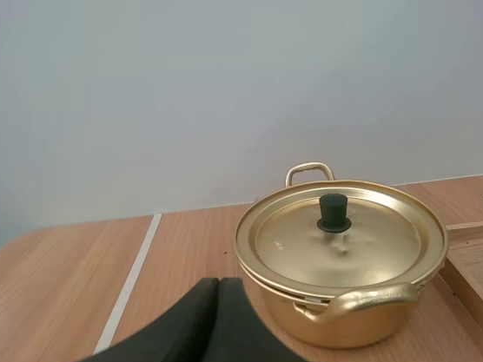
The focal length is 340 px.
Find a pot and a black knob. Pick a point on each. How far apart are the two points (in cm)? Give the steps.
Pot: pixel (340, 255), depth ≈ 24.9 cm
Black knob: pixel (333, 221), depth ≈ 27.3 cm
Gap across the image ≈ 2.4 cm
Depth gap = 27.3 − 24.9 = 2.4 cm
Total distance = √(gap across the image² + depth gap²) = √(2.4² + 2.4²) = 3.4 cm
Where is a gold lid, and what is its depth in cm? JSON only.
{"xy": [394, 242], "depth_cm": 25.8}
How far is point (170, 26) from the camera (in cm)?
37.5
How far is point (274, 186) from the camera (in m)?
0.49
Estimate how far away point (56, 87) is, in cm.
40.6
